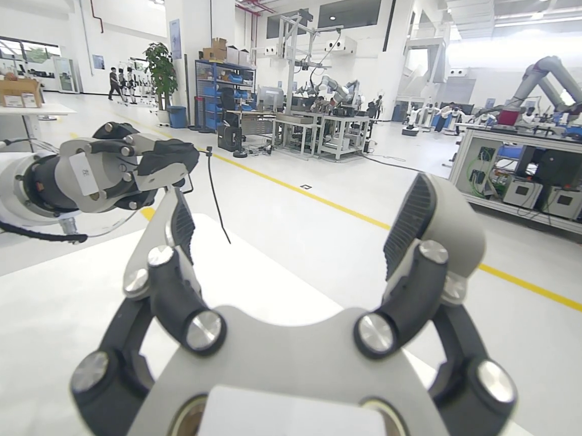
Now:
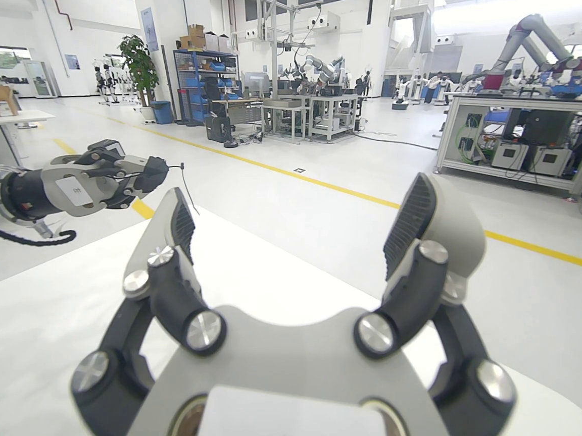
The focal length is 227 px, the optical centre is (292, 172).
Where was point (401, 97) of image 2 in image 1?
[412, 123]
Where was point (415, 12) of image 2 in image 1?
[430, 43]
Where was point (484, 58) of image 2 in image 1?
[497, 93]
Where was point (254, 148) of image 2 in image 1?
[262, 160]
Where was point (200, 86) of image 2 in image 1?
[216, 95]
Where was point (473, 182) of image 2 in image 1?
[483, 217]
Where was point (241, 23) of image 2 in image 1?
[261, 40]
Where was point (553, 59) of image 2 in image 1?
[570, 101]
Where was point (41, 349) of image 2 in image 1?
[38, 355]
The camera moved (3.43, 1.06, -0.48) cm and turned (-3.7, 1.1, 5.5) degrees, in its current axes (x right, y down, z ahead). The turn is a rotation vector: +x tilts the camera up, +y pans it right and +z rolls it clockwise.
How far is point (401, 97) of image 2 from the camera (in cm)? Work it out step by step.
In image 1: (412, 123)
Lens distortion: small
Corrected for the turn = (412, 123) rotated by (3.7, -1.1, -5.5) degrees = (403, 97)
Parallax in x = 403 − 401 = 2 px, too small to triangulate
Depth by eye ≈ 667.3 cm
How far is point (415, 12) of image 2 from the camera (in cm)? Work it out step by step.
In image 1: (430, 43)
Lens distortion: small
Corrected for the turn = (430, 43) rotated by (3.7, -1.1, -5.5) degrees = (416, 11)
Parallax in x = 416 − 415 = 1 px, too small to triangulate
Depth by eye ≈ 581.5 cm
